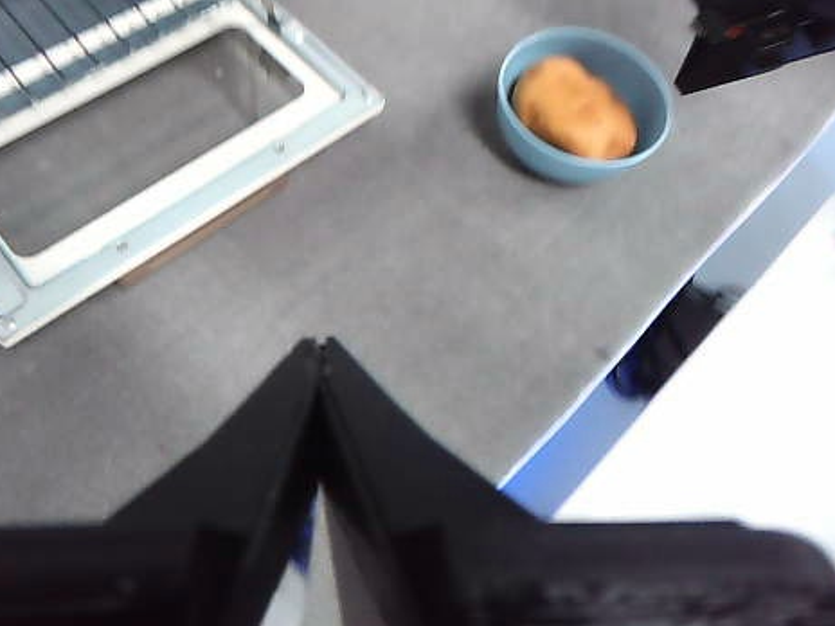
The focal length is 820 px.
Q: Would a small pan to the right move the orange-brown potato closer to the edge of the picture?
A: no
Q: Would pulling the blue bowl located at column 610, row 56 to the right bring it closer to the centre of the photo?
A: no
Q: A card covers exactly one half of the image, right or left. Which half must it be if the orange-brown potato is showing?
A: left
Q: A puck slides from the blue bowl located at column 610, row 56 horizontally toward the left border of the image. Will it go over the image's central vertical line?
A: yes
